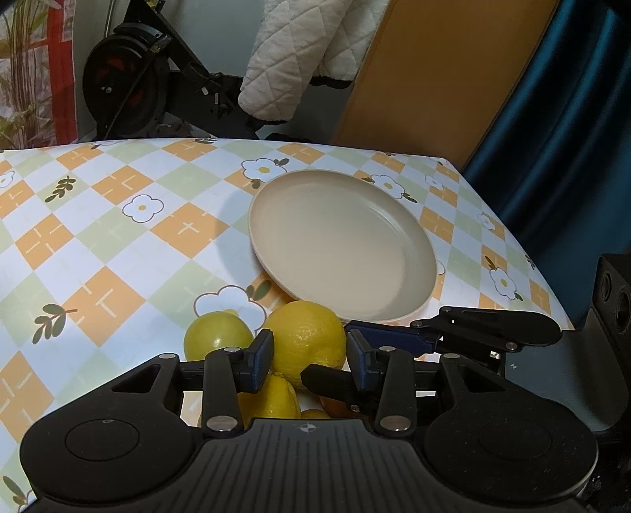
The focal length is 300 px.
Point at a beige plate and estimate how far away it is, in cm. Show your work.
Pixel: (340, 244)
Endpoints: (251, 204), (433, 285)
Span in the image = √((433 − 251)² + (285 − 204)²) = 199 px
Actual span ≈ 19.3 cm
Depth = focal length × actual span ÷ span in the image = 300 × 19.3 ÷ 199 = 29.1 cm
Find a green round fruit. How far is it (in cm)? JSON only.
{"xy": [213, 330], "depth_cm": 16.5}
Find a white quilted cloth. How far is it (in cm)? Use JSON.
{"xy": [303, 38], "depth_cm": 53.8}
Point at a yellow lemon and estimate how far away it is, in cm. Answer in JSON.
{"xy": [307, 332], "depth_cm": 16.4}
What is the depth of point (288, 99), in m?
0.673
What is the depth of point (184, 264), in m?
0.238
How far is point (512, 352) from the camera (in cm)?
12.8
